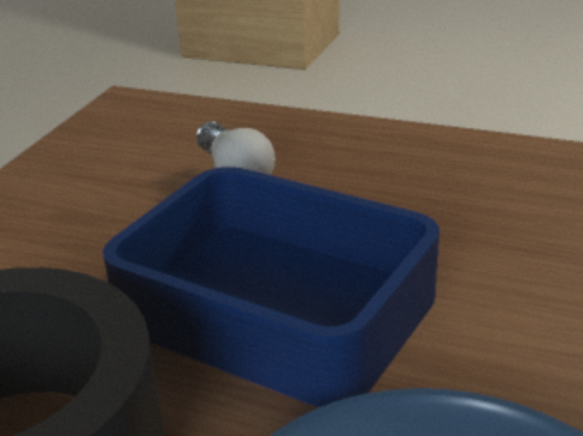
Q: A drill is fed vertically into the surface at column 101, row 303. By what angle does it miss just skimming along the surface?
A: 90°
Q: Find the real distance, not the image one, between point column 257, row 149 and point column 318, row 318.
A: 117 mm
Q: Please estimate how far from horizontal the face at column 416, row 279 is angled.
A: 89°
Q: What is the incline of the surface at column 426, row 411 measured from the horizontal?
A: 38°
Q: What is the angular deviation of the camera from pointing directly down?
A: 59°
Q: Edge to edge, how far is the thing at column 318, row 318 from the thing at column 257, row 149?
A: 27 mm
